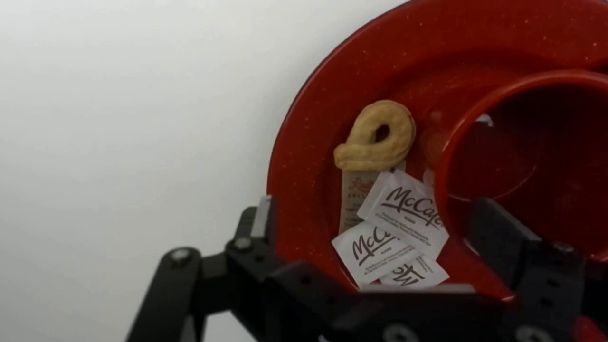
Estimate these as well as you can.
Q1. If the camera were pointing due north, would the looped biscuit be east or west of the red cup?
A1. west

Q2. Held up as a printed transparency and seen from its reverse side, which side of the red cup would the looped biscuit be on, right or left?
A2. right

